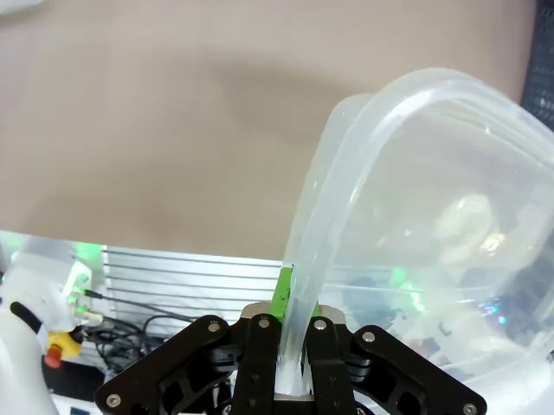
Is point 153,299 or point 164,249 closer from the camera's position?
point 164,249

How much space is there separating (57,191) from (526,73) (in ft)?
2.230

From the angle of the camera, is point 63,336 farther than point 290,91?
Yes

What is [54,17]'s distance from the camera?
22.0cm

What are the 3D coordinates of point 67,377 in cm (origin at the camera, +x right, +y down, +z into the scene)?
(-52.2, 41.3, 58.0)

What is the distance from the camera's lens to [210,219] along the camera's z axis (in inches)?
14.29

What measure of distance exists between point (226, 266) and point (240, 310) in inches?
4.73

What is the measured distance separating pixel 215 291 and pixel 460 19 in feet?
2.015

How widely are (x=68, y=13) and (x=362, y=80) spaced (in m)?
0.328

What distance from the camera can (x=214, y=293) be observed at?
598 millimetres

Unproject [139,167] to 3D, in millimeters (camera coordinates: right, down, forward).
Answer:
(-149, -49, 317)

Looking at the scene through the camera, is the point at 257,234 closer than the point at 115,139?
No

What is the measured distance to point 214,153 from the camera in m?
0.328

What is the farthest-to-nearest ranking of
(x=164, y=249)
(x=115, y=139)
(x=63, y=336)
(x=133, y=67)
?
(x=63, y=336) → (x=164, y=249) → (x=115, y=139) → (x=133, y=67)

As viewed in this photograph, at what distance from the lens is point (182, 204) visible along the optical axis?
348 mm

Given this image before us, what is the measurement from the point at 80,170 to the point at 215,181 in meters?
0.158

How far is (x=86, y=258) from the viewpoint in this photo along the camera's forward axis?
0.496m

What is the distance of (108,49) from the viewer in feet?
0.831

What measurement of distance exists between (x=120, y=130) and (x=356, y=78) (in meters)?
0.259

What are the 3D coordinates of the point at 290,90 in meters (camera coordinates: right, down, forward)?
(0.014, -0.127, 0.311)

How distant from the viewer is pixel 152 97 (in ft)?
0.941

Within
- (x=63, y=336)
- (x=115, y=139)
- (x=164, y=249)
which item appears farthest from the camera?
(x=63, y=336)

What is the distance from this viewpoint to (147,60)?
26.9cm
